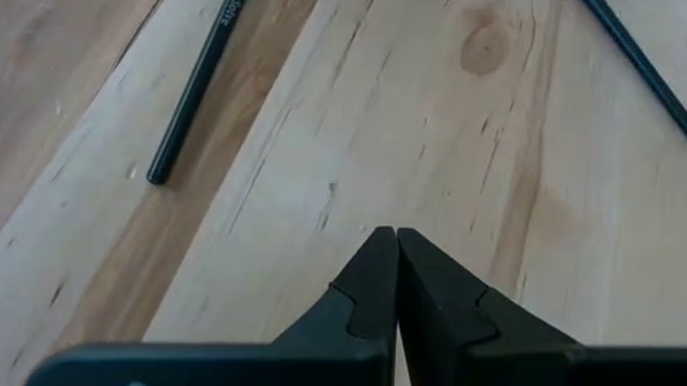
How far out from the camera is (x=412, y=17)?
17.3 centimetres

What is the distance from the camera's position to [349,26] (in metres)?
0.17

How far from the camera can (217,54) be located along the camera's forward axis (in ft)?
0.49

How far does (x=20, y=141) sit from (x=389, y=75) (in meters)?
0.11

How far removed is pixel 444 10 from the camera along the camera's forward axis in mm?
177

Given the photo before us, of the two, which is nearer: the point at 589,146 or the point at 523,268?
the point at 523,268

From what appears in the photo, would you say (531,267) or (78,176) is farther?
(531,267)

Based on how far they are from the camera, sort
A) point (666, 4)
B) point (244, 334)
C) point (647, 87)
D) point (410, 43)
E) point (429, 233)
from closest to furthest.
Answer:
point (244, 334) < point (429, 233) < point (410, 43) < point (647, 87) < point (666, 4)

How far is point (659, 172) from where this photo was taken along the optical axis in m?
0.18

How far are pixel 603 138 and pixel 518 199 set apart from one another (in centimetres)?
5.1

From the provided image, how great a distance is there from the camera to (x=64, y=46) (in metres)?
0.14

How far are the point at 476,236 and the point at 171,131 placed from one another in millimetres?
101

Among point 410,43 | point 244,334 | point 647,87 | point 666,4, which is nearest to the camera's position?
point 244,334

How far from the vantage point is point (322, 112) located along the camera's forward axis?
15.2cm

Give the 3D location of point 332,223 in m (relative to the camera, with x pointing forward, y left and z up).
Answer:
(0.141, 0.003, -0.009)

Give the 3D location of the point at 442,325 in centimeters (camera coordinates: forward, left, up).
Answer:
(6.7, -1.4, -1.9)

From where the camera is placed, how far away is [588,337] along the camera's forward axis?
14.9 cm

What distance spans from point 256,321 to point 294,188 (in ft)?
0.13

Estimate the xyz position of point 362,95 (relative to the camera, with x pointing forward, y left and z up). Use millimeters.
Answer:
(157, -7, 33)

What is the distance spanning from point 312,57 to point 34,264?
0.333 ft

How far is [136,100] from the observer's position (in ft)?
0.46

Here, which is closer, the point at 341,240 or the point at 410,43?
the point at 341,240

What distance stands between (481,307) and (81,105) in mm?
125
